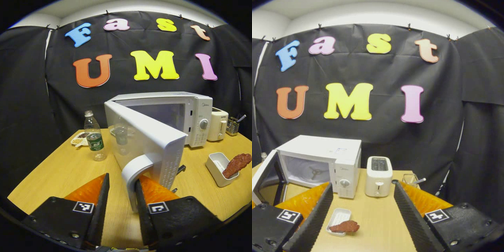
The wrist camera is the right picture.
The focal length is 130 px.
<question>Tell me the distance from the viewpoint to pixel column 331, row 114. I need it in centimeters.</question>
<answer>Roughly 89.6 centimeters.</answer>
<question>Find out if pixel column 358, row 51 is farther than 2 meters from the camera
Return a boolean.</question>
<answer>False</answer>
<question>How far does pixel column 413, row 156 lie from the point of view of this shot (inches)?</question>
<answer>Close to 38.3 inches.</answer>
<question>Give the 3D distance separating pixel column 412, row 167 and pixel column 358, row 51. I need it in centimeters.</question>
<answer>Approximately 116.1 centimeters.</answer>
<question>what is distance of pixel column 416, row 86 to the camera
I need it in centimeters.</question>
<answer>That's 89.6 centimeters.</answer>
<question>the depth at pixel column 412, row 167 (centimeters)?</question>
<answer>About 98.6 centimeters from the camera.</answer>
